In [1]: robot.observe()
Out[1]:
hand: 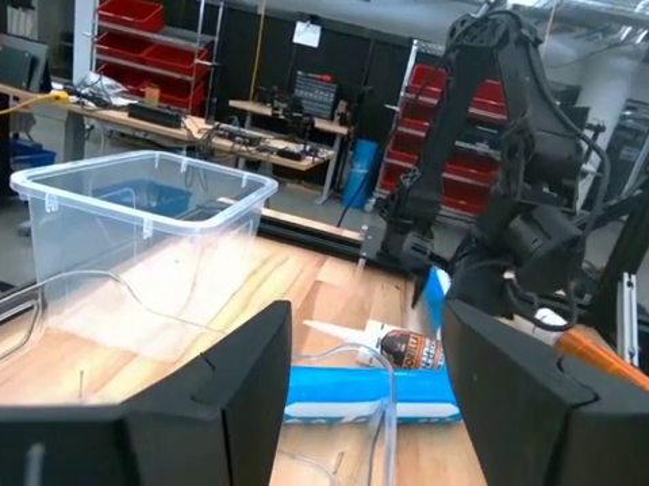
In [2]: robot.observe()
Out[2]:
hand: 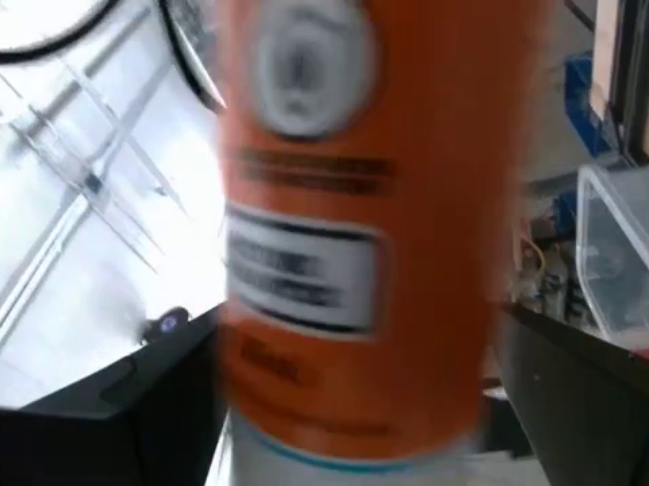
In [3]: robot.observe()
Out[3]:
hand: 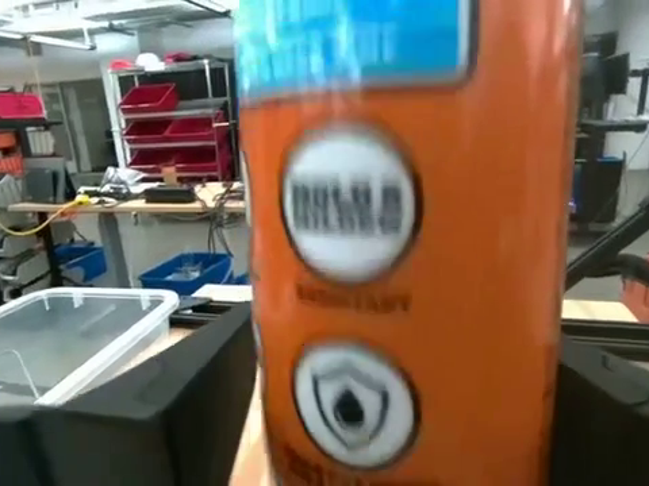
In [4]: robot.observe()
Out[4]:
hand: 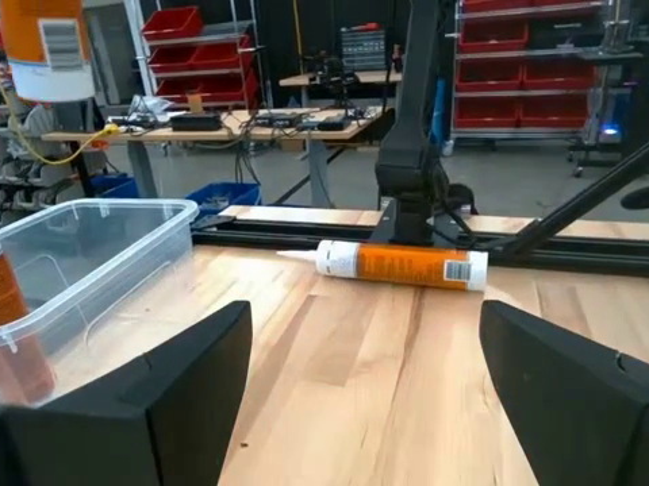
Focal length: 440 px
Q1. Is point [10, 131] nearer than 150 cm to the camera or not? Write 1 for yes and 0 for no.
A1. 0

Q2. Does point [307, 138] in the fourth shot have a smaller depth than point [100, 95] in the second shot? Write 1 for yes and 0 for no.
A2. 1

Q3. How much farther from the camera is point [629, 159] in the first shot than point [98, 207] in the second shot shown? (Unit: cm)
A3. 126.8

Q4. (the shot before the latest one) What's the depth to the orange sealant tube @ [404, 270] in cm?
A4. 6.0

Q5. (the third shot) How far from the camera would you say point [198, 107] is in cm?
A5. 463.5

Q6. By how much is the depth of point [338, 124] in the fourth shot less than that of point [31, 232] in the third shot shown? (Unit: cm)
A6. 50.8

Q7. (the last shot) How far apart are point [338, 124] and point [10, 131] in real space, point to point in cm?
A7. 191.8

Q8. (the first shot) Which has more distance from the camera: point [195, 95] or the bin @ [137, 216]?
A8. point [195, 95]

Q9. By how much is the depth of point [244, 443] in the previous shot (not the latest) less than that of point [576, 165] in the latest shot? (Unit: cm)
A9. 326.4

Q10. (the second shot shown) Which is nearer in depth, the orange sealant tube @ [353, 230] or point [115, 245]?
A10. orange sealant tube @ [353, 230]

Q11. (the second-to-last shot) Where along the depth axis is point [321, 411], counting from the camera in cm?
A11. 6.9

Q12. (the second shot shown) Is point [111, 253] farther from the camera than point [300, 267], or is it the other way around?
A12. point [111, 253]

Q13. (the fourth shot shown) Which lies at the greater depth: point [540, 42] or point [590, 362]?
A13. point [540, 42]

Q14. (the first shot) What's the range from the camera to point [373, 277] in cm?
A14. 73.7

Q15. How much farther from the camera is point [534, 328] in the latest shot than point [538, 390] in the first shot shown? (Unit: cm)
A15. 2.1

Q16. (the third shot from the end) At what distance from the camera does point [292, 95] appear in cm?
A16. 6.9

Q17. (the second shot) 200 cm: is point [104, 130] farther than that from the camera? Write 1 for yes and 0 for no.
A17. 1

